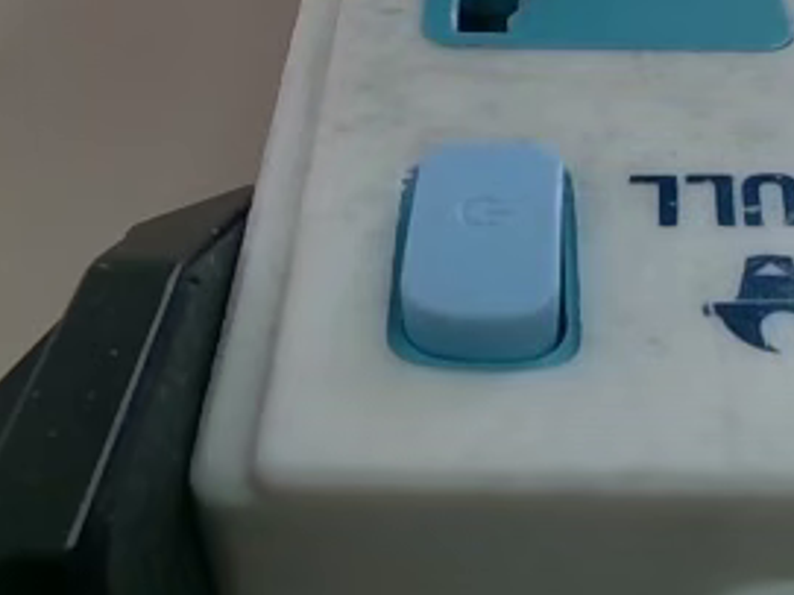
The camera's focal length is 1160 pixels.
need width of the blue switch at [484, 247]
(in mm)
11 mm

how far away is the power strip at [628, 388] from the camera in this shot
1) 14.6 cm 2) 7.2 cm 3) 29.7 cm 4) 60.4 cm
2)

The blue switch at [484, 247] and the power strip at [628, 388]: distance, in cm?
1.3 cm

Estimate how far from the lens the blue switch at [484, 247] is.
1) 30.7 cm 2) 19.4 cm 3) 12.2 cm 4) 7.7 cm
4)

